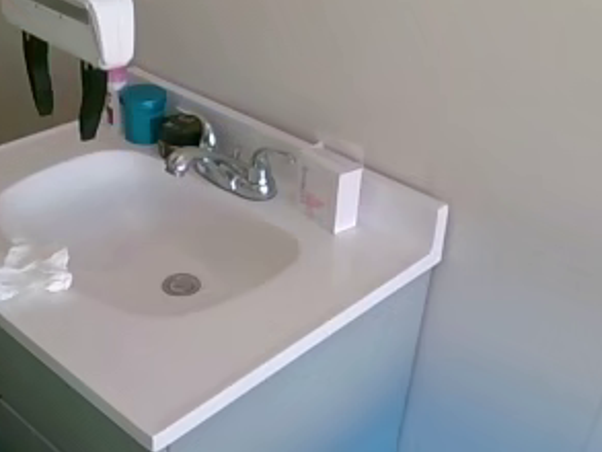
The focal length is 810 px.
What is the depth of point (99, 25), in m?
0.794
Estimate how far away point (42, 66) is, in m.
0.924
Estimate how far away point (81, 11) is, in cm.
81.8
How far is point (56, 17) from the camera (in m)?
0.846
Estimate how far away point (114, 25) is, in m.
0.802
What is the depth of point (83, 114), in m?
0.884
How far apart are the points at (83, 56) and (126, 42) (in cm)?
5.8
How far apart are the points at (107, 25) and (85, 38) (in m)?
0.038
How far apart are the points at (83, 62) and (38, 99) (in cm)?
11.4
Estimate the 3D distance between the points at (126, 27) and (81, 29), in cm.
4.9
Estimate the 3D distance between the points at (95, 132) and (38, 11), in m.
0.139
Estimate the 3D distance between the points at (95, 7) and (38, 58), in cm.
16.0
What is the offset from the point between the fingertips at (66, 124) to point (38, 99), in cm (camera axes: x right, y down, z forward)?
-3.5, -3.0, 0.5
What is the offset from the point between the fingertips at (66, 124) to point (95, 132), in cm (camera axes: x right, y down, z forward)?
3.8, 1.4, -2.5
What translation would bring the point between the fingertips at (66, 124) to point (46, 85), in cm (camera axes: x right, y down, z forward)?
-2.5, -4.6, 0.4
